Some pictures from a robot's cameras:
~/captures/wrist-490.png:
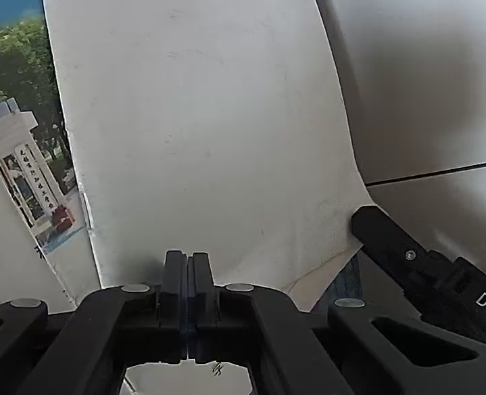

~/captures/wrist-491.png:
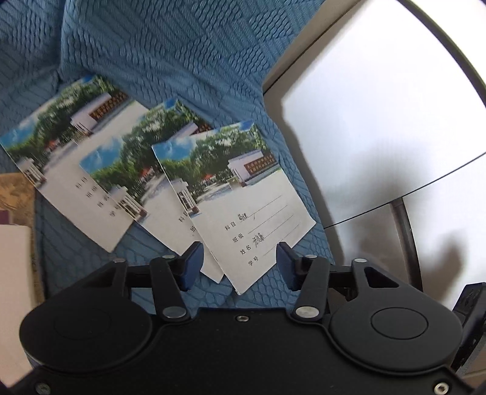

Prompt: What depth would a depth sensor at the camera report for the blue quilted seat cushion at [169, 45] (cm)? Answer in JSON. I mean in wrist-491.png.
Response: {"value_cm": 26.2}

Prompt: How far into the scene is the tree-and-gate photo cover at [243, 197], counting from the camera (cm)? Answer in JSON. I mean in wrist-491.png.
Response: {"value_cm": 31.4}

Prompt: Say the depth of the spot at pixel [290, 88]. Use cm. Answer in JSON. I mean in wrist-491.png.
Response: {"value_cm": 48.3}

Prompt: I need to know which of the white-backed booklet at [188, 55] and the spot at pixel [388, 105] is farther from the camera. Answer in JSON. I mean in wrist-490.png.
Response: {"value": "spot at pixel [388, 105]"}

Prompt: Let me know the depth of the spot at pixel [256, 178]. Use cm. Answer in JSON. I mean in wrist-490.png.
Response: {"value_cm": 22.1}

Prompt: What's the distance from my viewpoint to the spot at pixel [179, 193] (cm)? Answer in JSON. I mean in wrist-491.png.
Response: {"value_cm": 26.5}

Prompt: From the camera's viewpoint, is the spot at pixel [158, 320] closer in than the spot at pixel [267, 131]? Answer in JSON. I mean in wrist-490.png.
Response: {"value": true}

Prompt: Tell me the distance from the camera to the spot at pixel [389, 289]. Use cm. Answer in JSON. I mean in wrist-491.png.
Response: {"value_cm": 6.3}

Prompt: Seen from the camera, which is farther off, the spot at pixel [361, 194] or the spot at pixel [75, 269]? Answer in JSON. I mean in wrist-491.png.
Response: {"value": "spot at pixel [361, 194]"}

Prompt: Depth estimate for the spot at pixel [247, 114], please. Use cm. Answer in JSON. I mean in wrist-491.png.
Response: {"value_cm": 38.2}

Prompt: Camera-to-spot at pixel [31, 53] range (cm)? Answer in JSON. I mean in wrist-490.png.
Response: {"value_cm": 14.7}

